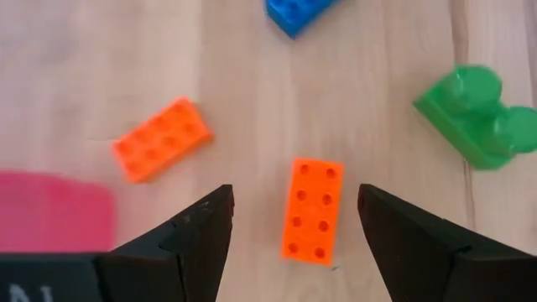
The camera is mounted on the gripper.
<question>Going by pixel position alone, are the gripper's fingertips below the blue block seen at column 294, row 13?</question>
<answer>yes</answer>
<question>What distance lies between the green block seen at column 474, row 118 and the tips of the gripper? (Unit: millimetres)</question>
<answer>128</answer>
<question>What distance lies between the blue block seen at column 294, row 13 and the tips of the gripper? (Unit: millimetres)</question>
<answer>140</answer>
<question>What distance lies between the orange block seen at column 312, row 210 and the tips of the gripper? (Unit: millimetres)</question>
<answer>62</answer>
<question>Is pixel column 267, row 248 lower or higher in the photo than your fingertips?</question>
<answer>lower</answer>
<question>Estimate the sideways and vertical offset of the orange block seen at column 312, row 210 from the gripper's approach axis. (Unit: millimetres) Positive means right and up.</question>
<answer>[16, -35]</answer>
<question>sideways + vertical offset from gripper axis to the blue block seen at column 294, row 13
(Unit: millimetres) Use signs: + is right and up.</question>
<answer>[6, 83]</answer>
